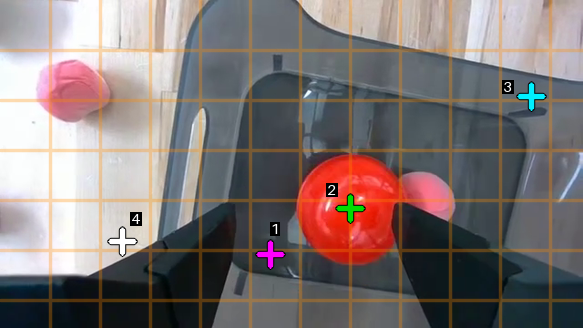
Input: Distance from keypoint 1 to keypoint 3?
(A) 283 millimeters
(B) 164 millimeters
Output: (B)
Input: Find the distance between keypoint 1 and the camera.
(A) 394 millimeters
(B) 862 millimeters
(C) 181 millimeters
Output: (C)
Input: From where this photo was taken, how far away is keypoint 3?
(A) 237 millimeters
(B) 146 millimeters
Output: (B)
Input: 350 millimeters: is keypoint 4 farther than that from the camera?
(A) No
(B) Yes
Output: (A)
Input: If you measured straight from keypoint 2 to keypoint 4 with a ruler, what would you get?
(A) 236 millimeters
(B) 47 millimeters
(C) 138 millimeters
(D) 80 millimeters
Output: (C)
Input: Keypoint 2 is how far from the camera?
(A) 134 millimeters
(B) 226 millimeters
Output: (A)
